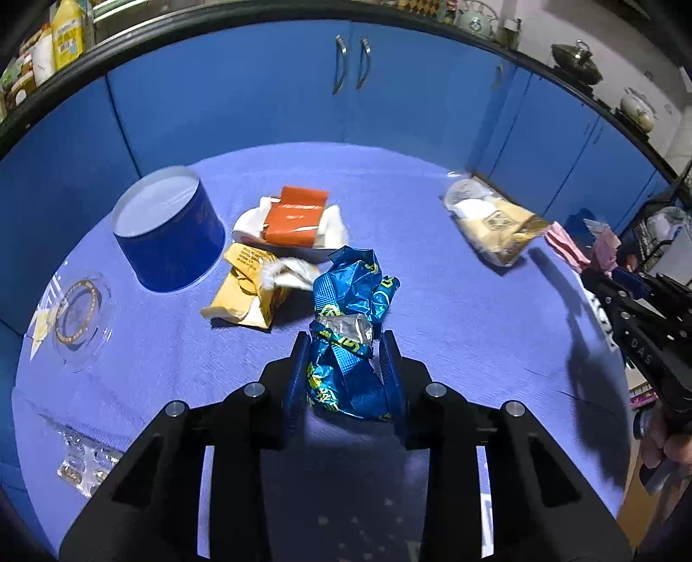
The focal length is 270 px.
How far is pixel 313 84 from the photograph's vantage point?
1.177 feet

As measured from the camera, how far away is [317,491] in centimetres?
10.2

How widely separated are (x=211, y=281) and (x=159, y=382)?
0.251 feet

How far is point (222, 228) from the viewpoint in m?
0.186

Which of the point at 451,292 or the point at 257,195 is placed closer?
the point at 451,292

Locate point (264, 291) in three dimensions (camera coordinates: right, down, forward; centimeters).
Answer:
(-3.9, 0.6, 12.6)

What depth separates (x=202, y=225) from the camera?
156 millimetres

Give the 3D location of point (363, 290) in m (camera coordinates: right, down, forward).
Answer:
(0.008, 0.005, 0.114)

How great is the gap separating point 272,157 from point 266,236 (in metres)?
0.145

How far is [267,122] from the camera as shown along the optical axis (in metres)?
0.363

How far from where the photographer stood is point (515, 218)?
7.26 inches

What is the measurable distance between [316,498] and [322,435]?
0.036 meters

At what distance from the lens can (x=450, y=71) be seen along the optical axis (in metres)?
0.539

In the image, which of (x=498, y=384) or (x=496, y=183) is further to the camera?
(x=496, y=183)

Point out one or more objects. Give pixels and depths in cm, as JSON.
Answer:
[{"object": "blue wrapper", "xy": [344, 342], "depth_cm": 10.2}, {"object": "tablecloth", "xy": [433, 303], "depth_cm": 17.1}]

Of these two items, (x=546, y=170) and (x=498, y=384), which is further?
(x=546, y=170)

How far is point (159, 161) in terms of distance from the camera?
0.280 metres

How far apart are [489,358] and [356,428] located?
0.096 m
